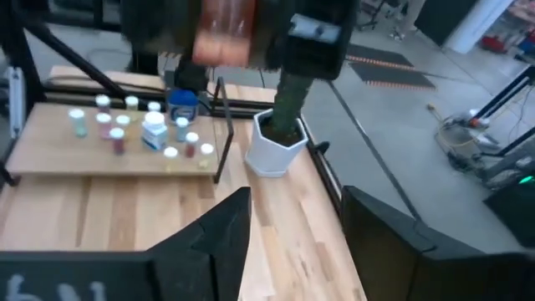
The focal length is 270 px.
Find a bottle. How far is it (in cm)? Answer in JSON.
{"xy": [155, 128], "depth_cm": 58.5}
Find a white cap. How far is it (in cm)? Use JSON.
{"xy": [103, 117], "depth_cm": 59.8}
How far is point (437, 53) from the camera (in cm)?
520.6
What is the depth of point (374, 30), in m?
5.104
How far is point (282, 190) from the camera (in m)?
0.733
